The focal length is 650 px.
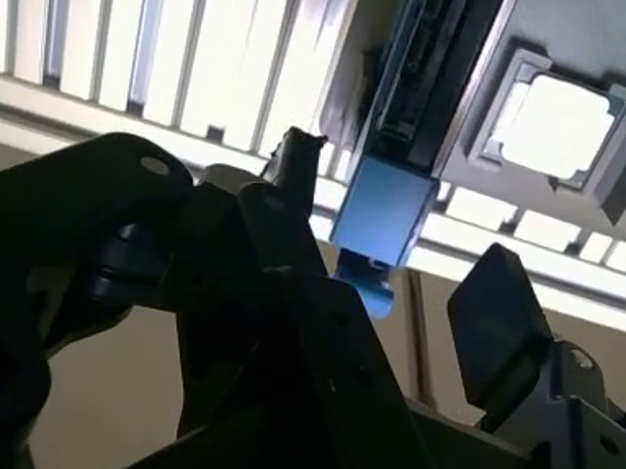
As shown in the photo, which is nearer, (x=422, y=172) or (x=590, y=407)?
(x=590, y=407)

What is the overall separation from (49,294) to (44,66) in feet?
0.900

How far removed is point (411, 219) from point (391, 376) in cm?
8.6

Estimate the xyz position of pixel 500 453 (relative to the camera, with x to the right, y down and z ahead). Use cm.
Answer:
(2.6, 3.0, 8.7)

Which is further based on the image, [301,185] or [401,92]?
[401,92]

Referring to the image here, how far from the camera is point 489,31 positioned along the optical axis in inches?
5.65

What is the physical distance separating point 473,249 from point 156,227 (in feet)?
0.886

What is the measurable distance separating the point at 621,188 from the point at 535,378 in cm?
22.0

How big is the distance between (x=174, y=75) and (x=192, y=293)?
23.6 centimetres

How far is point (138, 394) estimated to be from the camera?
1576mm

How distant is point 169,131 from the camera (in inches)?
13.17

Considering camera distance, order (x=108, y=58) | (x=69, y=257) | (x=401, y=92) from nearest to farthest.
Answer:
(x=69, y=257)
(x=401, y=92)
(x=108, y=58)

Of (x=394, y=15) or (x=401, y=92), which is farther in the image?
(x=394, y=15)

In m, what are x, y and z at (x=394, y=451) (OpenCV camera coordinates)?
(0.009, 0.025, 0.072)

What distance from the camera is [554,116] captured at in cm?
28.7

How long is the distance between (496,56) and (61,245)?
0.793 ft

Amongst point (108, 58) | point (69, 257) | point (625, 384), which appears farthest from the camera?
point (625, 384)

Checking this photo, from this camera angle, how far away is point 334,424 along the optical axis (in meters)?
0.073

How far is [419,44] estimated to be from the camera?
0.149 metres

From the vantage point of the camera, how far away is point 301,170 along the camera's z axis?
13.6 centimetres

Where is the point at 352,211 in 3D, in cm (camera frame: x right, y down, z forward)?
(1.0, -0.6, 16.7)

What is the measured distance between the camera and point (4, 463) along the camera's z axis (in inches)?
2.57

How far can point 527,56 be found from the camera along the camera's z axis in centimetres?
27.7
